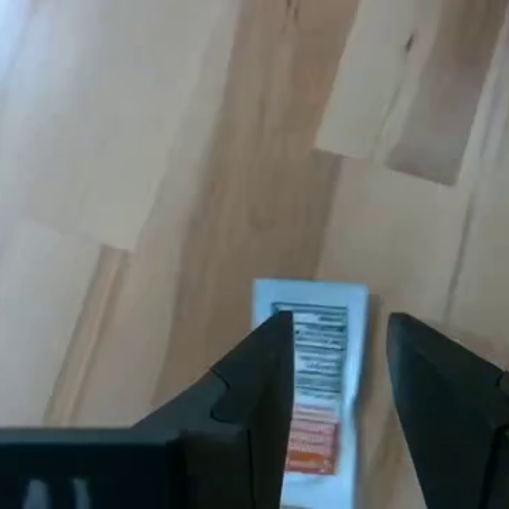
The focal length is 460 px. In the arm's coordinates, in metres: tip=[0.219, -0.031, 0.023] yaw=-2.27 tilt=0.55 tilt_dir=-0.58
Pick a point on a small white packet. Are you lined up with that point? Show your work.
Small white packet: at (327, 304)
Where the gripper would land: (345, 340)
Gap right in the image ≈ -0.005 m
Gap up in the image ≈ 0.011 m
Image right, in the arm's axes = (cos(yaw), sin(yaw)) = (cos(-2.27), sin(-2.27)) = (-0.644, -0.765)
Image up, in the arm's axes = (-sin(yaw), cos(yaw)) = (0.765, -0.644)
Move = gap right · image right + gap up · image up = -0.005 · (-0.644, -0.765) + 0.011 · (0.765, -0.644) = (0.012, -0.003) m
New position = tip + move = (0.219, -0.031) + (0.012, -0.003) = (0.231, -0.034) m
Distance to move = √(0.012² + (-0.003)²) = 0.012 m
Lined up (within 0.02 m)? 0.012 < 0.02, so yes
